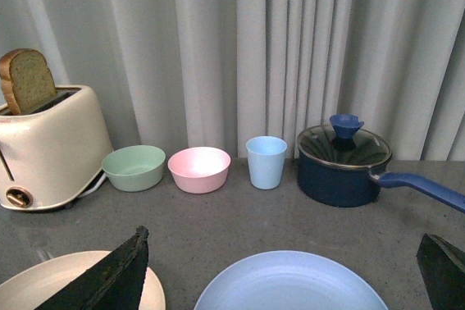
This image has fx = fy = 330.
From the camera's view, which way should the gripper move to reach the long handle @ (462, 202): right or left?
right
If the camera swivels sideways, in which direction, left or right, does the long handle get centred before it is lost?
right
